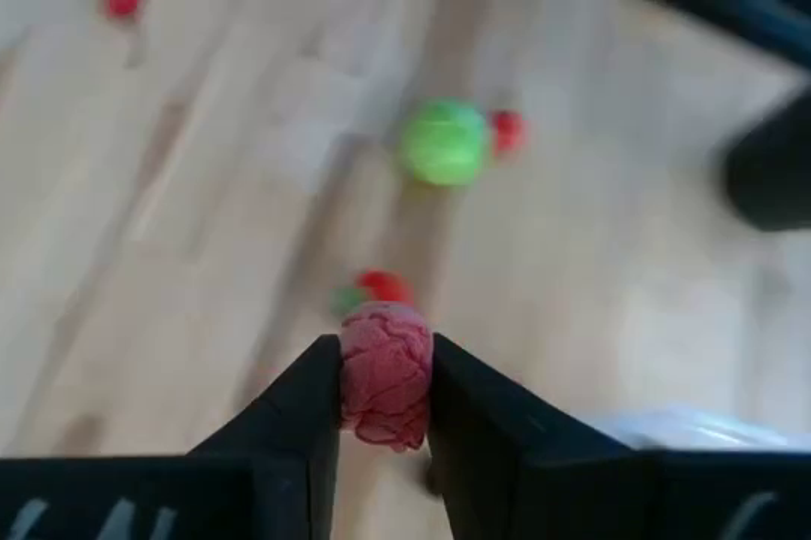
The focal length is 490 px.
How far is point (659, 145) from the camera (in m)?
0.344
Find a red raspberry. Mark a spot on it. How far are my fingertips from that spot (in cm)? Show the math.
Where the fingertips would meet: pixel (384, 357), depth ≈ 10.9 cm
Red raspberry: pixel (384, 373), depth ≈ 8.9 cm
Forward = object depth - fingertip depth = 8.9 - 10.9 = -2.0 cm
Right of the fingertips ≈ -0.2 cm
Down from the fingertips ≈ 0.0 cm
Total distance = √(forward² + right² + down²) = √((-2.0)² + (-0.2)² + 0.0²) = 2.0 cm
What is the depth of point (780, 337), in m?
0.326
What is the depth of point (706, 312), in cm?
32.0
